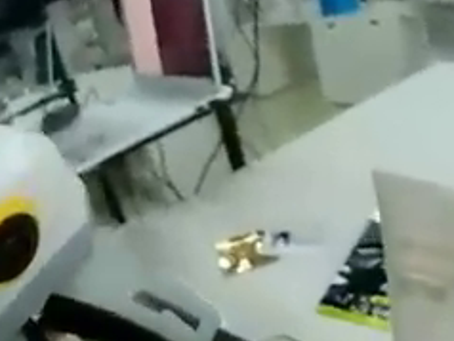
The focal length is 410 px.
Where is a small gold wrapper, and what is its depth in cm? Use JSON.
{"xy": [243, 250], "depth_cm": 45.4}
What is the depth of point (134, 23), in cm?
71.2
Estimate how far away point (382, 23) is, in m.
2.356
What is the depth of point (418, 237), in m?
0.148
